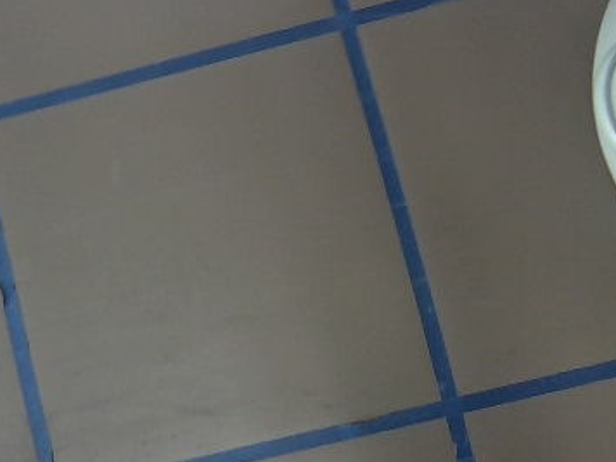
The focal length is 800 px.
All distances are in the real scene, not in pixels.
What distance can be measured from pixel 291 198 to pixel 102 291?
0.126 metres

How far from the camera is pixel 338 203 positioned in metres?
0.476

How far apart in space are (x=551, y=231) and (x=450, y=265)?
61 millimetres

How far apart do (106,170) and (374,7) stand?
0.621 feet

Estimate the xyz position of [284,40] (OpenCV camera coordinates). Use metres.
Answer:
(-0.014, -0.115, 0.482)

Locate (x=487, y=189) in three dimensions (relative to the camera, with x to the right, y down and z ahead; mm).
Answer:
(104, -24, 476)

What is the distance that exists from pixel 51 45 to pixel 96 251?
0.131 metres

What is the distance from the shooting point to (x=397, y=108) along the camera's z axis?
18.86 inches

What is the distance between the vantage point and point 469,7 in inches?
18.98

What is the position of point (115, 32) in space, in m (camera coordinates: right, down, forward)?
(-0.118, -0.122, 0.483)

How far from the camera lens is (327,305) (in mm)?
473

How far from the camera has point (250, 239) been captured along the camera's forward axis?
0.475 meters

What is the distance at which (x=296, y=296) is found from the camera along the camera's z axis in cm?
47.3

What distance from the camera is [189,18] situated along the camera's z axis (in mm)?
483

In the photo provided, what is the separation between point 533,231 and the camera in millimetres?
474

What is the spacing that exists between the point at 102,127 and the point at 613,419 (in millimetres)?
343

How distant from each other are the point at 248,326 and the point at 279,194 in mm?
80

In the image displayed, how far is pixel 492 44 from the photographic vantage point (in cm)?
48.1
